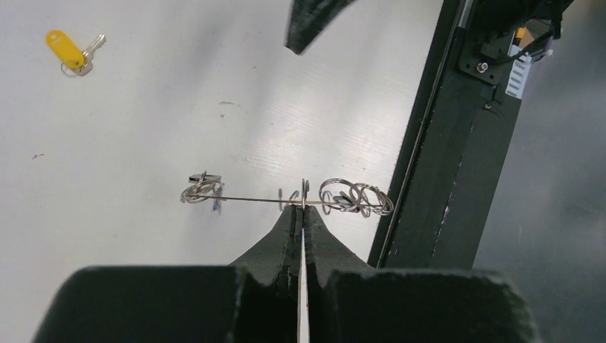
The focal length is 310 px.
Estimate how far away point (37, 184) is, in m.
0.341
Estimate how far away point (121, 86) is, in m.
0.356
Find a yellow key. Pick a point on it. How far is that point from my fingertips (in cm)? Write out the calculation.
Where the fingertips would meet: at (304, 212), depth ~ 14.9 cm
Yellow key: at (59, 43), depth ~ 34.1 cm
Forward = object depth - fingertip depth = 34.1 - 14.9 = 19.2 cm
Right of the fingertips ~ -27.4 cm
Down from the fingertips ~ -16.4 cm
Total distance = sqrt(forward**2 + right**2 + down**2) = sqrt(19.2**2 + (-27.4)**2 + (-16.4)**2) = 37.3 cm
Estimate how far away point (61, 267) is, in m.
0.346
